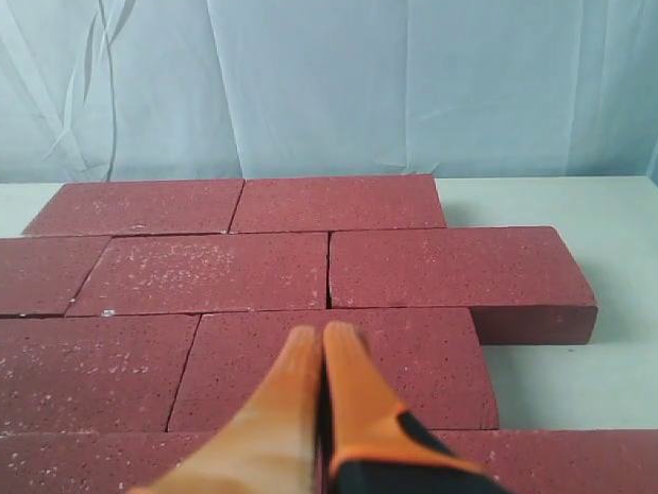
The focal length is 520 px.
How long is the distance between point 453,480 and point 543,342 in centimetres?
46.3

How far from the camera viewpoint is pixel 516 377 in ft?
1.516

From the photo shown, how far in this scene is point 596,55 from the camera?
2.098ft

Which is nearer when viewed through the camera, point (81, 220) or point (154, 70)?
point (81, 220)

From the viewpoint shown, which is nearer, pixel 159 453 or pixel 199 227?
pixel 159 453

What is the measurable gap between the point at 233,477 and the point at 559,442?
1.158 ft

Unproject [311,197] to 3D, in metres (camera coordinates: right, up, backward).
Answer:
(-0.020, 0.059, -0.616)

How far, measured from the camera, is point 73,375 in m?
0.425

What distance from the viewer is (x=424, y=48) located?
0.650 meters

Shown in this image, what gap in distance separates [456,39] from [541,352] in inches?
15.21

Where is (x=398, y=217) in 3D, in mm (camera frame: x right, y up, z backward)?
(76, 33, -574)

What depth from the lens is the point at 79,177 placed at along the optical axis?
0.824 meters

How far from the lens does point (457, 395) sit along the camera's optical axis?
391 mm

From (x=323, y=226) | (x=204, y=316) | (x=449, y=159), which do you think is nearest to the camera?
(x=204, y=316)

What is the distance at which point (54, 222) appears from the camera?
0.601 metres

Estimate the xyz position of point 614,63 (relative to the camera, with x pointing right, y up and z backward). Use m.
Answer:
(0.352, 0.227, -0.643)

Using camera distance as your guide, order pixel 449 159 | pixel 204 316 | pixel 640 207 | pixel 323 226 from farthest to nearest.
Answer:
1. pixel 449 159
2. pixel 640 207
3. pixel 323 226
4. pixel 204 316

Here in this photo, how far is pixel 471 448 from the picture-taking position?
1.173ft

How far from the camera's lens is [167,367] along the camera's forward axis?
42.7 centimetres

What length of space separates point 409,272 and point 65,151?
0.588 meters

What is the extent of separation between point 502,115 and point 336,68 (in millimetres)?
229

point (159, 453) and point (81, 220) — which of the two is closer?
point (159, 453)

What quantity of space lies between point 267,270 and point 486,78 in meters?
0.387
